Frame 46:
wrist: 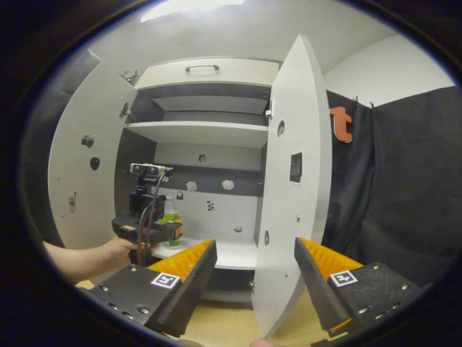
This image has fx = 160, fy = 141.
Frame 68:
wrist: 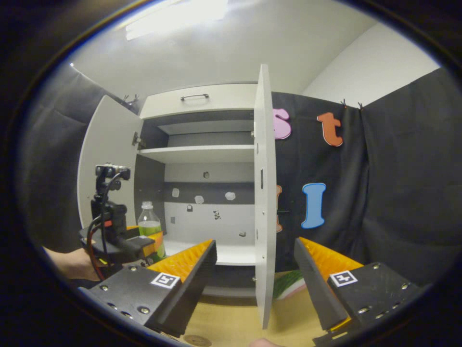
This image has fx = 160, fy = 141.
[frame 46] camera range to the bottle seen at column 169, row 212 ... 467 mm
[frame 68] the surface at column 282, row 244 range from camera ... 776 mm
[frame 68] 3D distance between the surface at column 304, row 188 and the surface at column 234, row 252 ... 541 mm
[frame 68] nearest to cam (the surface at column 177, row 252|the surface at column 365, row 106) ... the surface at column 177, row 252
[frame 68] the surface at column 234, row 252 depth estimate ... 563 mm
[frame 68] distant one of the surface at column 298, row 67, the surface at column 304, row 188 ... the surface at column 298, row 67
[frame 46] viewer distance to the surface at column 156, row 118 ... 580 mm
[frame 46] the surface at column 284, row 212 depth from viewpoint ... 210 mm
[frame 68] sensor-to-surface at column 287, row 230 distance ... 781 mm
